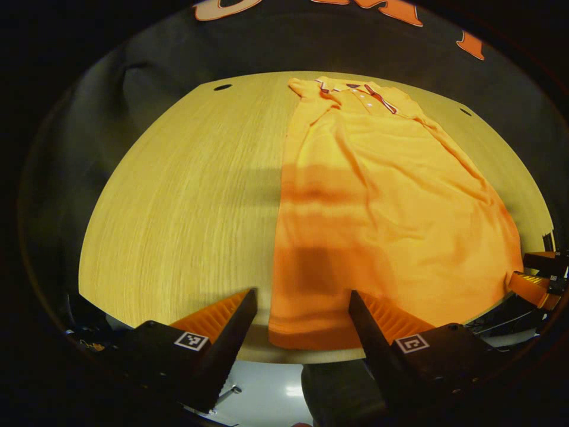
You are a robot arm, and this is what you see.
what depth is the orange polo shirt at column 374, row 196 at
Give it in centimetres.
approx. 17.6 cm
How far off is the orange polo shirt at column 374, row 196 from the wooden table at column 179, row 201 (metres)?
approx. 0.219 m
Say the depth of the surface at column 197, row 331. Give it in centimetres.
approx. 7.8 cm
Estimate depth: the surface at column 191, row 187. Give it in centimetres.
approx. 21.4 cm
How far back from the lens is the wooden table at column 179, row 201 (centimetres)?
approx. 20.4 cm
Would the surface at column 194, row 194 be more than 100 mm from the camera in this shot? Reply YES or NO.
YES
